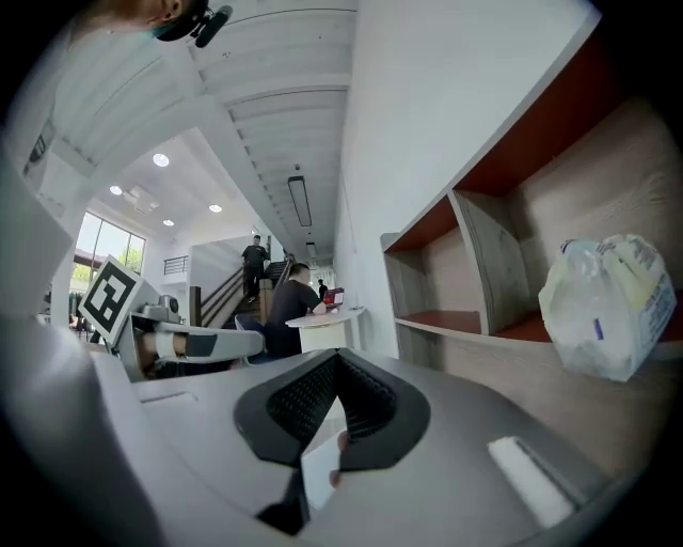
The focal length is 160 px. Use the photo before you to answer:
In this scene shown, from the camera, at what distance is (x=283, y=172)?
187.1 centimetres

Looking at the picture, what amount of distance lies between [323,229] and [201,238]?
15.227 feet

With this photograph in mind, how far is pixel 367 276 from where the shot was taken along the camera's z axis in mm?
1218

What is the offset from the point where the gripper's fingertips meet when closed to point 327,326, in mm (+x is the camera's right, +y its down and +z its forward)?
(-82, 273, 822)

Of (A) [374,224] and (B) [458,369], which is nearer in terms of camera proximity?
(B) [458,369]

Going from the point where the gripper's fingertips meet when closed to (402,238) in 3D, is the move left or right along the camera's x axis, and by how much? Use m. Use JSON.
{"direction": "right", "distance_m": 0.157}

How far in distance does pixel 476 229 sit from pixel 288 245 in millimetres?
4060

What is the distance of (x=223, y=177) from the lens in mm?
3509

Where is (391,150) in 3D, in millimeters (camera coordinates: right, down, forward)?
(215, -531, 593)

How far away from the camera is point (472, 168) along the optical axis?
0.493ft

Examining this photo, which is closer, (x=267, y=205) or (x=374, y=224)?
(x=374, y=224)

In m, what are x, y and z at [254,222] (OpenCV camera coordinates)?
(-3.325, -1.857, 5.569)

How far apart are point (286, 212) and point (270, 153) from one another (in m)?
1.249

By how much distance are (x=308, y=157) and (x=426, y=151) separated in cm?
179.6

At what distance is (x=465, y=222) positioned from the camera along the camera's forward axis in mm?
179

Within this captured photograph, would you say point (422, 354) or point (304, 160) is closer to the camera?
point (422, 354)

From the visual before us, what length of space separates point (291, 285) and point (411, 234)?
1156 millimetres

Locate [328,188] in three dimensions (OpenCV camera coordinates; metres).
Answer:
(-0.210, -1.262, 2.290)

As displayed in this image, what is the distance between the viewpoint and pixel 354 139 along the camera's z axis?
3.504 feet

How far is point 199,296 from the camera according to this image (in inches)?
87.70

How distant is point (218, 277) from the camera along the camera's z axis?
2.939 metres

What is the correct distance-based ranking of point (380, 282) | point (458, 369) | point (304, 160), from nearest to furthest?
point (458, 369) → point (380, 282) → point (304, 160)

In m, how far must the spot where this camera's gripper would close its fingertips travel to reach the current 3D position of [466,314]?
0.345

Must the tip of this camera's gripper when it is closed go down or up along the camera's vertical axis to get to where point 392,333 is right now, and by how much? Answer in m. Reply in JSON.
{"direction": "down", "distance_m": 0.285}

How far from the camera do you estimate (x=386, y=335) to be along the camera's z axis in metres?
0.900

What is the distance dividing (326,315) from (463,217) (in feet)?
3.585

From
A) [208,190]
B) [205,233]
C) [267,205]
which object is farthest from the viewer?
[205,233]
